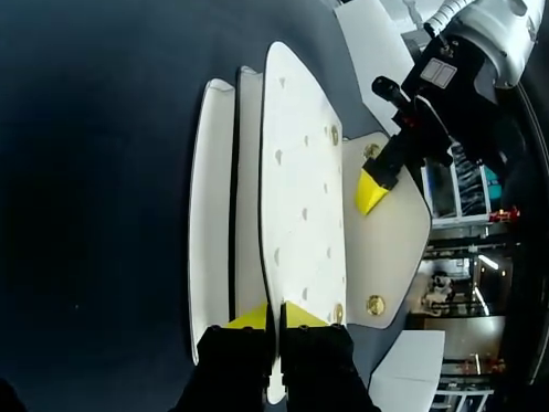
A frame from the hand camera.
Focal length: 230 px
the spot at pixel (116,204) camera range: 4.0 in.
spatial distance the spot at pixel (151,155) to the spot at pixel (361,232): 7.4 in.
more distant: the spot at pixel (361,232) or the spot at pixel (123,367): The spot at pixel (361,232).
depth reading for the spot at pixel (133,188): 4.3 in.
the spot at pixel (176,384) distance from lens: 4.1 in.
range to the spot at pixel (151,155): 4.7 in.
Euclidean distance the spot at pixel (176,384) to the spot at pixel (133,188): 4.8 in.
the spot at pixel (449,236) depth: 81.7 in.
